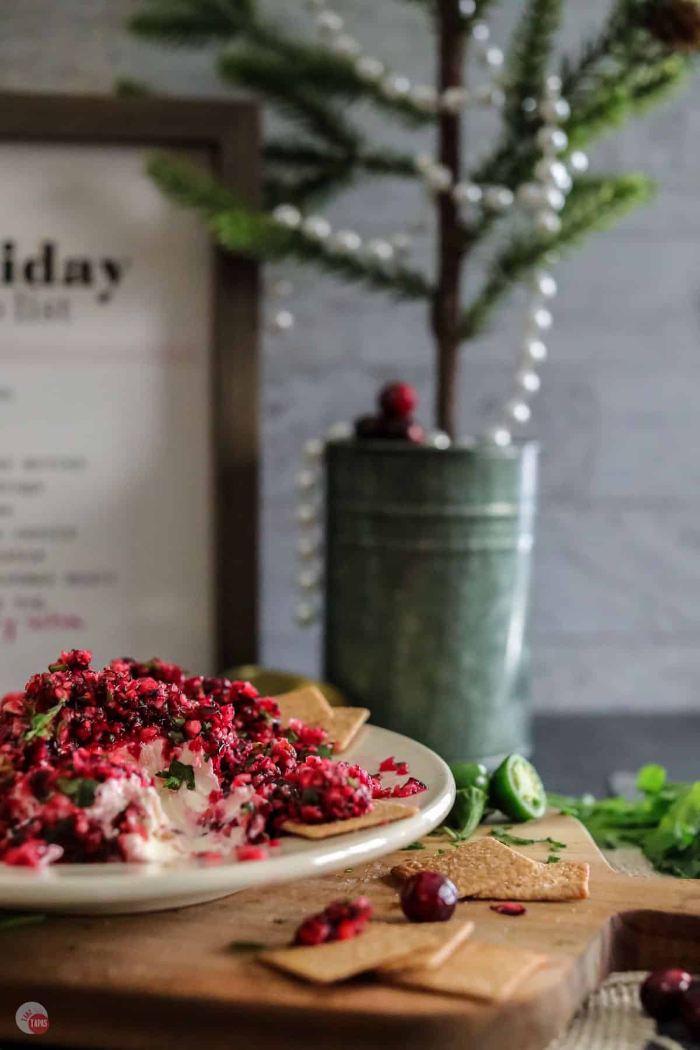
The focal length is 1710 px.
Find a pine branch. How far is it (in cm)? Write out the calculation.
Position in the image: (274, 235)
Edge pixels: (148, 172), (429, 296)
Size in the image = sqrt((429 - 148)^2 + (296 - 172)^2) = 307 px
Actual size: about 13.4 cm
Distance = focal length * actual size / size in the image = 1710 * 13.4 / 307 = 74.6 cm
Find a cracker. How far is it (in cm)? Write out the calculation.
Position in the image: (501, 874)
Edge pixels: (394, 867), (587, 884)
Size in the image = sqrt((587 - 394)^2 + (884 - 867)^2) = 194 px
Actual size: about 5.9 cm
Distance = focal length * actual size / size in the image = 1710 * 5.9 / 194 = 52.0 cm
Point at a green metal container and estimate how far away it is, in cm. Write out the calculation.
Position in the image: (431, 591)
Edge pixels: (416, 446), (454, 758)
Size in the image = sqrt((454 - 416)^2 + (758 - 446)^2) = 314 px
Actual size: about 13.3 cm
Distance = focal length * actual size / size in the image = 1710 * 13.3 / 314 = 72.4 cm
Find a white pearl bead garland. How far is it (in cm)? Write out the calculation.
Position in the image: (543, 225)
Edge pixels: (506, 445), (559, 80)
Size in the image = sqrt((559 - 506)^2 + (445 - 80)^2) = 369 px
Actual size: about 15.9 cm
Distance = focal length * actual size / size in the image = 1710 * 15.9 / 369 = 73.7 cm
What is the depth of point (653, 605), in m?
0.907
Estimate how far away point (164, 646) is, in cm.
79.4
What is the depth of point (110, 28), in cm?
85.8
